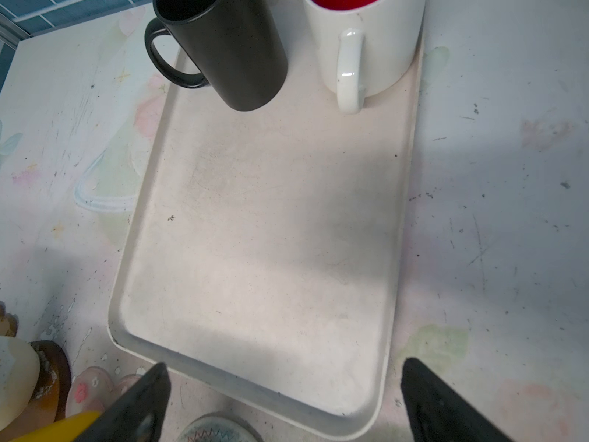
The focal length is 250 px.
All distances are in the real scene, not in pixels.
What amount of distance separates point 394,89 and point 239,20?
13.7 cm

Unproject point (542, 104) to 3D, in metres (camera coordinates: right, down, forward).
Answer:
(0.182, -0.081, 0.196)

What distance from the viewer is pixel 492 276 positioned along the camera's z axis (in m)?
0.18

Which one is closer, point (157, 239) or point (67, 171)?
point (157, 239)

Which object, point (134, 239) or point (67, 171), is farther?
point (67, 171)

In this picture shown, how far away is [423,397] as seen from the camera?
7.9 centimetres

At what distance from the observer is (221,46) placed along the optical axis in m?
0.20

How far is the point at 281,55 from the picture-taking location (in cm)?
24.7

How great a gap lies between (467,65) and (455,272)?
0.530ft

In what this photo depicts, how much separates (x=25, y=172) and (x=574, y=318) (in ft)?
2.11

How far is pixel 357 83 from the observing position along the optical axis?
0.18 metres

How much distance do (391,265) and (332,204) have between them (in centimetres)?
6.6

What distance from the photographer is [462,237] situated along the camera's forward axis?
0.19 meters

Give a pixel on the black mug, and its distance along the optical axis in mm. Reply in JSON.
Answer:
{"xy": [229, 57], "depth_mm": 207}

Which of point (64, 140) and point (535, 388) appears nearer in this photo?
point (535, 388)

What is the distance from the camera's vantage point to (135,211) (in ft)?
0.88

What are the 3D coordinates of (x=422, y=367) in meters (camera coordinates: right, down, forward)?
(0.044, 0.047, 0.086)

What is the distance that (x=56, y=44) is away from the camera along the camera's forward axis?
427mm

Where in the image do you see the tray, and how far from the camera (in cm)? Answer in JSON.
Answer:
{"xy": [268, 249], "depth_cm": 22.4}
